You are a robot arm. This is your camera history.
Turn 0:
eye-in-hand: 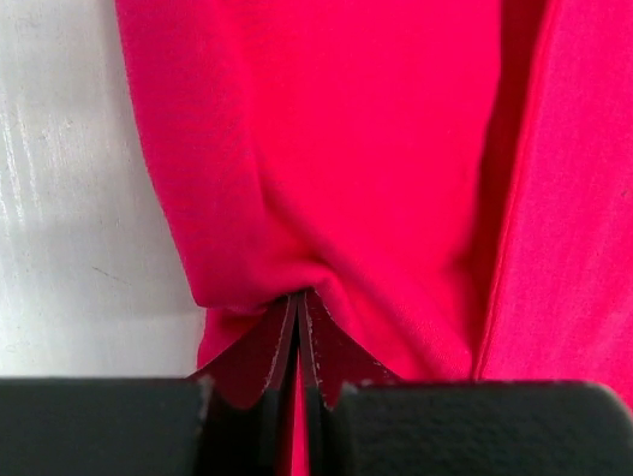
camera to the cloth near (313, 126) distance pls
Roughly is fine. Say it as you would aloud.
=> five inches
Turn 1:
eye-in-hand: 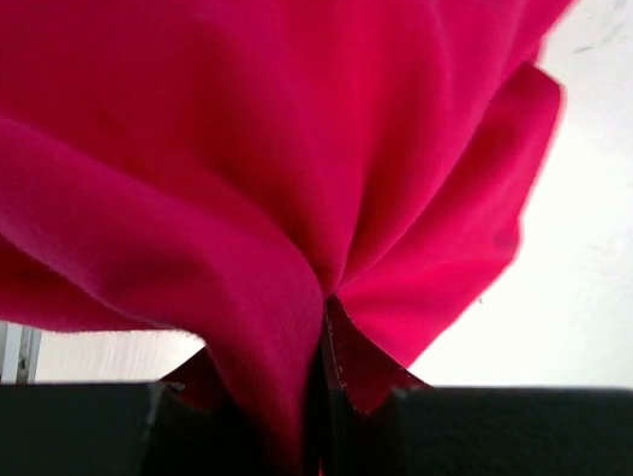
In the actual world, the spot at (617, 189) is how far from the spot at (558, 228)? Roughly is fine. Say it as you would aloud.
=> two inches
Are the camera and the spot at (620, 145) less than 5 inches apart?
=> no
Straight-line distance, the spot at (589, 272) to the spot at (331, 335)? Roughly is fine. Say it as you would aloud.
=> thirteen inches
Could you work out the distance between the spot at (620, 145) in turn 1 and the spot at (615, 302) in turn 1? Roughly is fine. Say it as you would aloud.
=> five inches
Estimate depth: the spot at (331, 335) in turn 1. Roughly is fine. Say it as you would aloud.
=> four inches
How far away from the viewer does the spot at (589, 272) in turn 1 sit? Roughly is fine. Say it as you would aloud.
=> fourteen inches
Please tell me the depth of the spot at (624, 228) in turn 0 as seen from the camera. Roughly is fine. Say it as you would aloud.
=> seven inches
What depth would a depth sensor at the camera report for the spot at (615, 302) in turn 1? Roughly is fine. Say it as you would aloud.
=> fifteen inches
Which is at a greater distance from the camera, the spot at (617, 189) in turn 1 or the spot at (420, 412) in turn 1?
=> the spot at (617, 189) in turn 1
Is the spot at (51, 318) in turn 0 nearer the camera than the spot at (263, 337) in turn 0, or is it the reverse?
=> the spot at (263, 337) in turn 0
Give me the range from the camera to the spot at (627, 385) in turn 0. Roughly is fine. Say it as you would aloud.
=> seven inches
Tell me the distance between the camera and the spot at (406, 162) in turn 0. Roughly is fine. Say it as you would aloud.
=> six inches
